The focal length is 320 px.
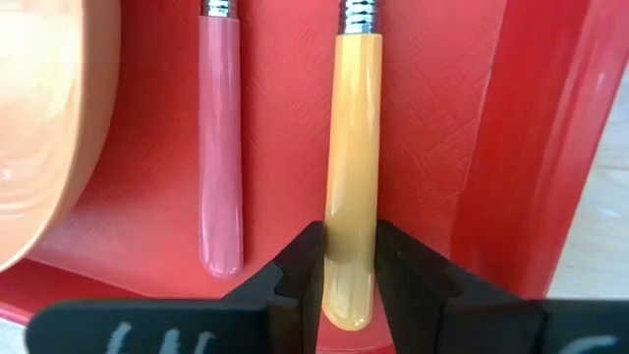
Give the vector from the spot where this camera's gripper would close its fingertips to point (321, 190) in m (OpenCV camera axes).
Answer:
(-0.008, -0.014, 0.008)

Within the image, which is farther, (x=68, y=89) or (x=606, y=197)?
(x=68, y=89)

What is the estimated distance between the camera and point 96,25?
8.9 cm

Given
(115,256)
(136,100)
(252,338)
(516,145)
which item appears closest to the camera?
(252,338)

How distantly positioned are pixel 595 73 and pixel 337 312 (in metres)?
0.094

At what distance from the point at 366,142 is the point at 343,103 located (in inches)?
0.52

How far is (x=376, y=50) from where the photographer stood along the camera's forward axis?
0.092 m

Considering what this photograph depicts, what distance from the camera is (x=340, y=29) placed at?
93 millimetres

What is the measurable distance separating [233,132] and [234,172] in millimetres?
15

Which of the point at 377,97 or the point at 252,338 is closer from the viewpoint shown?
the point at 252,338

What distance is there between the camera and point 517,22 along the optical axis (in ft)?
0.274

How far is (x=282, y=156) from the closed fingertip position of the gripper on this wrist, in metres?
0.036

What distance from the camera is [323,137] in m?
0.112

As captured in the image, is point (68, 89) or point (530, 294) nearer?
point (530, 294)

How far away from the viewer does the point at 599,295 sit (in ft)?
0.330

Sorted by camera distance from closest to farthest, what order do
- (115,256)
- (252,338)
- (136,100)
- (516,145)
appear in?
(252,338), (516,145), (136,100), (115,256)

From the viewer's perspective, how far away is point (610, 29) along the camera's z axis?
0.068 meters

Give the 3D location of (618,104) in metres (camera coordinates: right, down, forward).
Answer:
(0.084, -0.021, 0.087)

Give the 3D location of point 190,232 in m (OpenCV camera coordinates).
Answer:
(-0.055, 0.024, 0.141)

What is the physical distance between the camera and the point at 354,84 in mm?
93

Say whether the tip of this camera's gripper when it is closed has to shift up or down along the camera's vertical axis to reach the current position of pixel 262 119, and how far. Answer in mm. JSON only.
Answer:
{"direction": "up", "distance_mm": 40}

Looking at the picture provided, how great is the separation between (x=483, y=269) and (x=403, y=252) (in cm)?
3.4

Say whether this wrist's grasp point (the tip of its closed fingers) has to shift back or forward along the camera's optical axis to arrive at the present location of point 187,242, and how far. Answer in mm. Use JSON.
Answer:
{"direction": "forward", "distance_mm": 33}

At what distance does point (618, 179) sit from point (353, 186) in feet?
0.252

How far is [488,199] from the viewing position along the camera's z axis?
3.64 inches

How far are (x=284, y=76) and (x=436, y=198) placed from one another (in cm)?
6.7

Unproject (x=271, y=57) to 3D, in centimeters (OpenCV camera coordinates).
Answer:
(-1.5, -4.2, 11.0)
